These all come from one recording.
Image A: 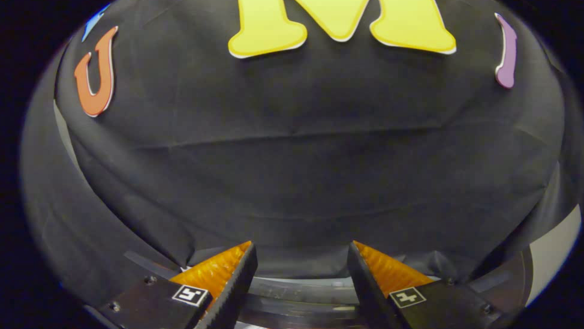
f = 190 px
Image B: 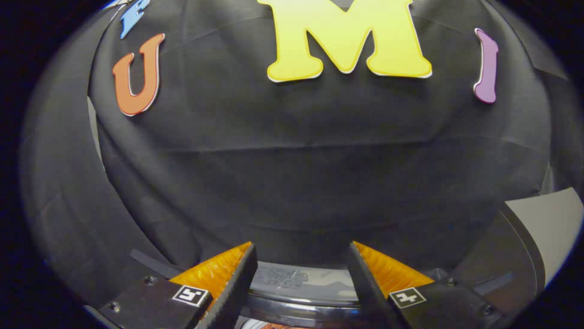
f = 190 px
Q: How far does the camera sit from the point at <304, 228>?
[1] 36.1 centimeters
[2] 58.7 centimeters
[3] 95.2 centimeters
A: [2]
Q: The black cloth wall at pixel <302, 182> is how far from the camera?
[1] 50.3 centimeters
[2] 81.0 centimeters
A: [1]
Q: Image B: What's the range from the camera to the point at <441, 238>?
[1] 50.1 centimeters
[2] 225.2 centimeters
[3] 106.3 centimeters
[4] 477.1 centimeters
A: [1]
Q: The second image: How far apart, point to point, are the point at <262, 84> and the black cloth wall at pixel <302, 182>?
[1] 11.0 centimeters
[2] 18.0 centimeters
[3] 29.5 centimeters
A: [3]
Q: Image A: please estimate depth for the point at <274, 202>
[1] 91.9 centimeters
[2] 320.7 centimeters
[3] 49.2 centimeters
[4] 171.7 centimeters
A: [3]
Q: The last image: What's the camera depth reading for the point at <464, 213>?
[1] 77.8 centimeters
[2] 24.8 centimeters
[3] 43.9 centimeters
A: [3]
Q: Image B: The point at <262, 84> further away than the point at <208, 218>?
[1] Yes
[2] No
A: [2]
